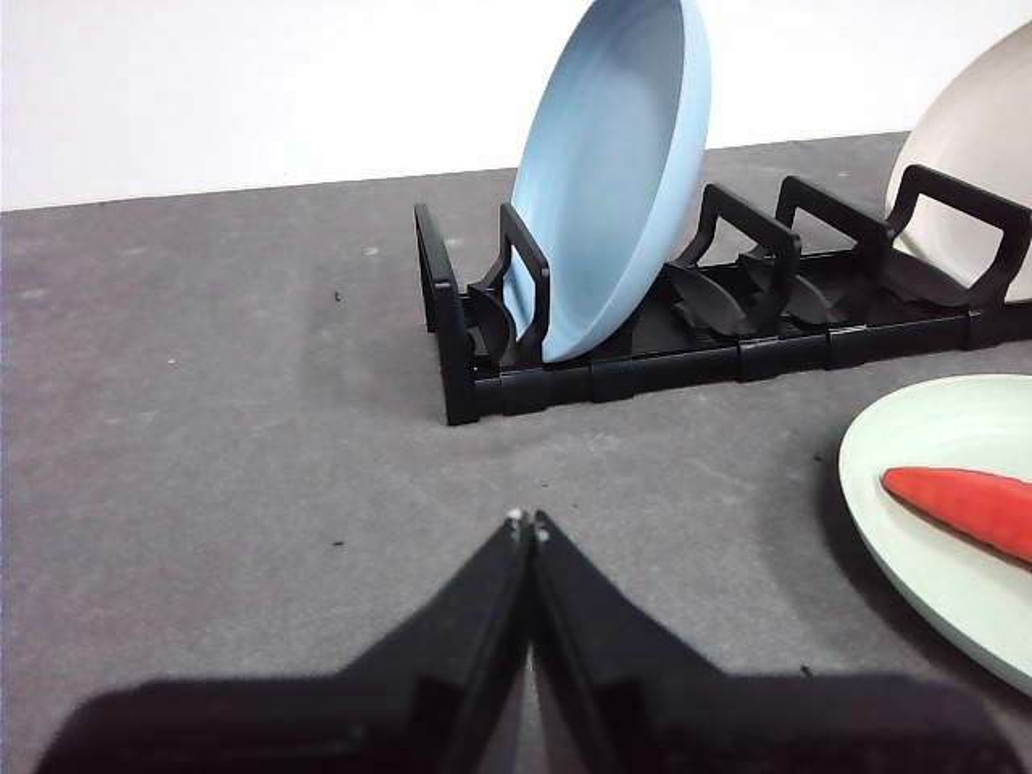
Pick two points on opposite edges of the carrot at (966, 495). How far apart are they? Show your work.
Actual span: about 2.3 cm
Endpoints: (953, 526), (977, 471)
Span in pixels = sqrt((977 - 953)^2 + (526 - 471)^2) = 60 px
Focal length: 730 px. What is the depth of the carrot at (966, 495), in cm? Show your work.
Distance = focal length * actual span / span in pixels = 730 * 2.3 / 60 = 28.0 cm
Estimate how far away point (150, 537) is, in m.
0.302
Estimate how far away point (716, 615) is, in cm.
26.6
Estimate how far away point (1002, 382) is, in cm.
34.4
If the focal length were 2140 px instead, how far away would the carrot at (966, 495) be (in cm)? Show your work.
Distance = focal length * actual span / span in pixels = 2140 * 2.3 / 60 = 82.0 cm
